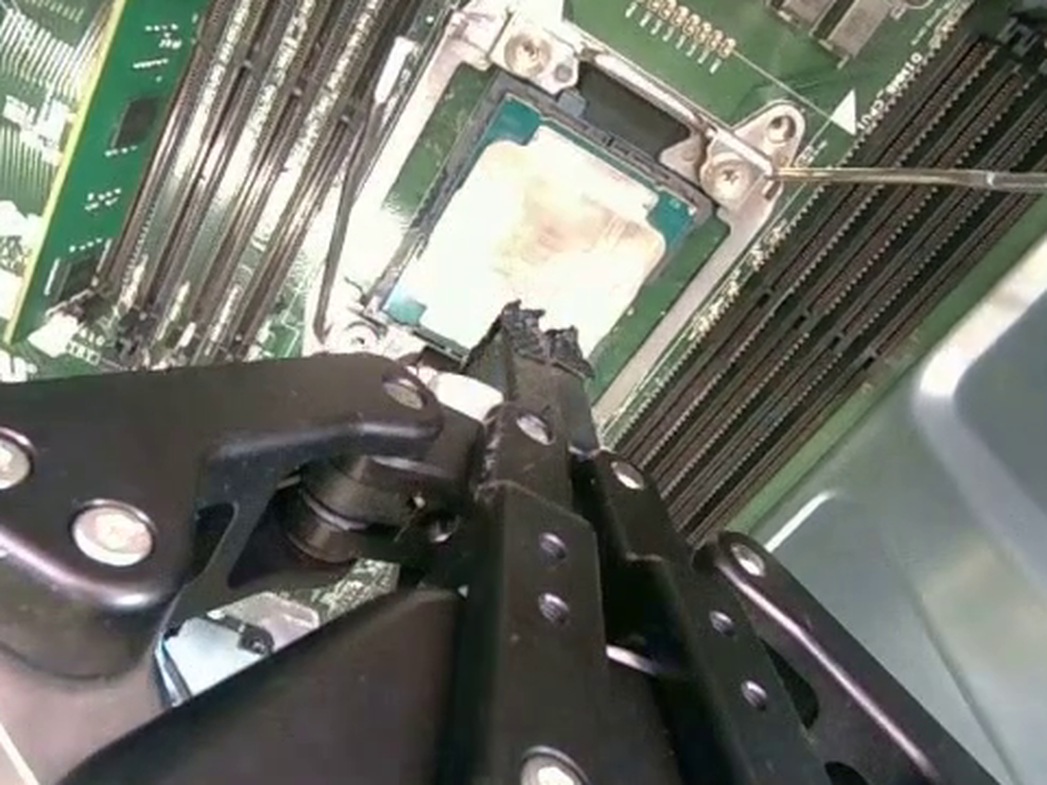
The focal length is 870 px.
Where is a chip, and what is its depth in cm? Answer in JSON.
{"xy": [539, 232], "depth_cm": 17.4}
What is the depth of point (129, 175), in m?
0.165
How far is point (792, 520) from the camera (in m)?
0.216
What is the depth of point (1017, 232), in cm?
18.1
